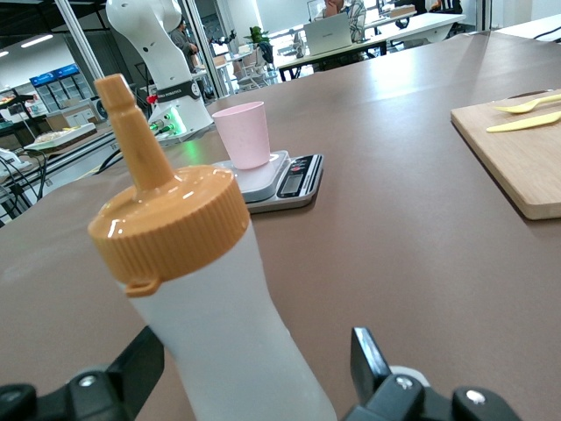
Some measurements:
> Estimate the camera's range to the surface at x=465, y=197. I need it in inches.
13.9
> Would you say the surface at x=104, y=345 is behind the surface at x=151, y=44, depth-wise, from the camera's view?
No
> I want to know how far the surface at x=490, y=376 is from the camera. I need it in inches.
7.5
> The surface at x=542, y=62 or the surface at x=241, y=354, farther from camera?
surface at x=542, y=62
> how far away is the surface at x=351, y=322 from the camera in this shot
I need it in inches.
9.9
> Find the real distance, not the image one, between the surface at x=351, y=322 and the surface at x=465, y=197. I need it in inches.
7.8
